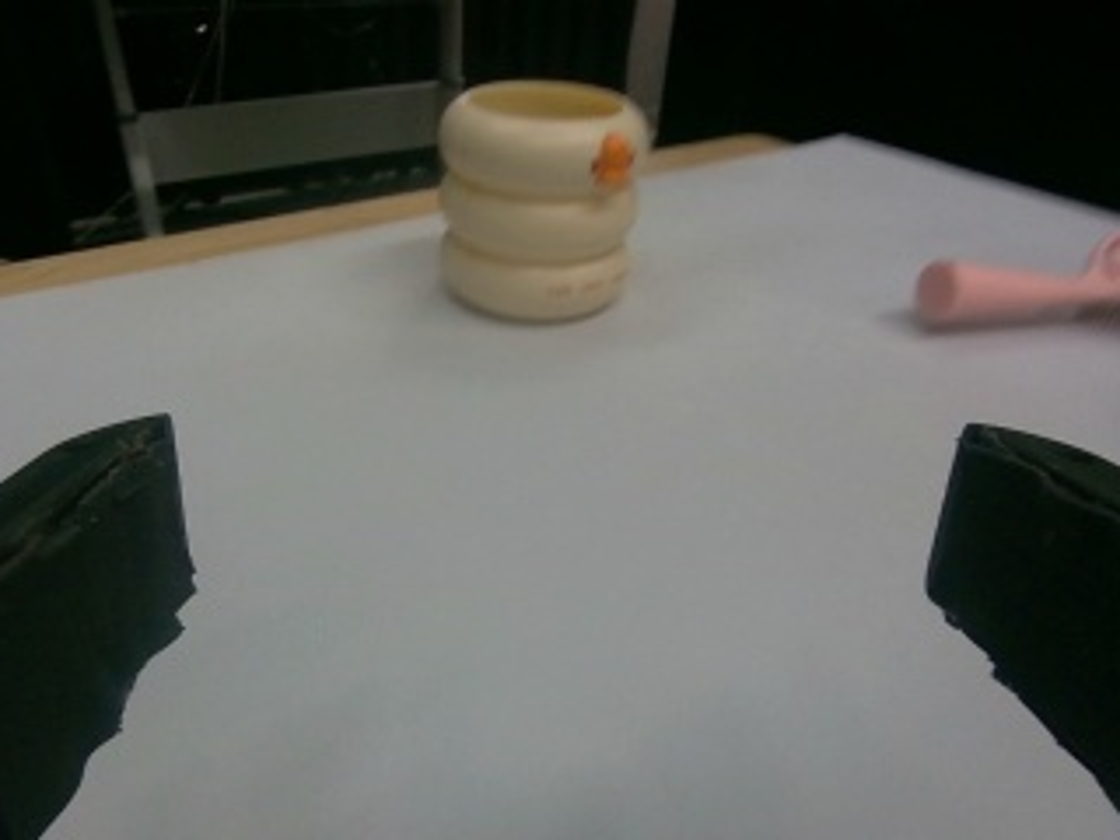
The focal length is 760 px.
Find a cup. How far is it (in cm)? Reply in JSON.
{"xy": [544, 201], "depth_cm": 35.2}
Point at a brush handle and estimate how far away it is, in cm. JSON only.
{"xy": [1030, 292], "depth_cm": 38.6}
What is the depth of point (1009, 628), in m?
0.082
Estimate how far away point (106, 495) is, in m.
0.073
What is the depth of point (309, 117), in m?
1.740
